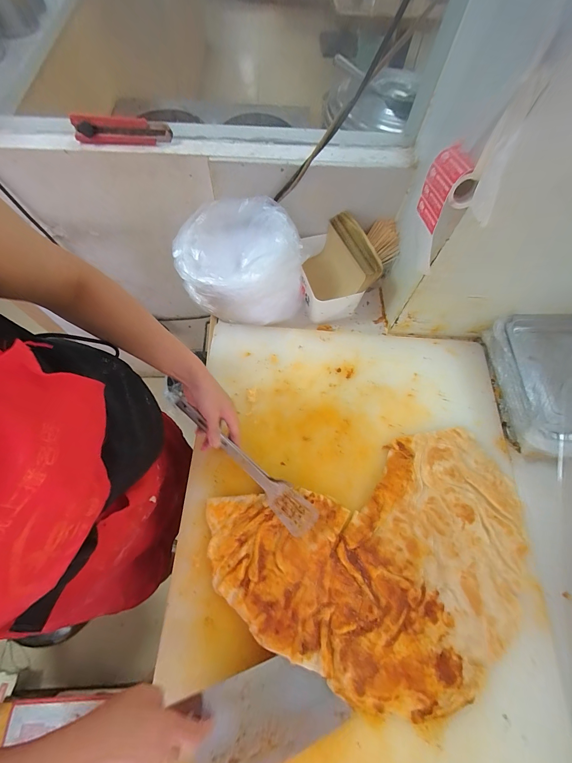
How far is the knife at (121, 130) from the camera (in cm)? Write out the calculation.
Opposite edges: (75, 129), (172, 133)
Actual size parallel to the image plane ~ 17.4 cm
Size in pixels = sqrt((172 - 75)**2 + (133 - 129)**2) = 97 px
Focal length ~ 310 px
Depth = focal length * actual size / size in pixels = 310 * 17.4 / 97 = 55.6 cm
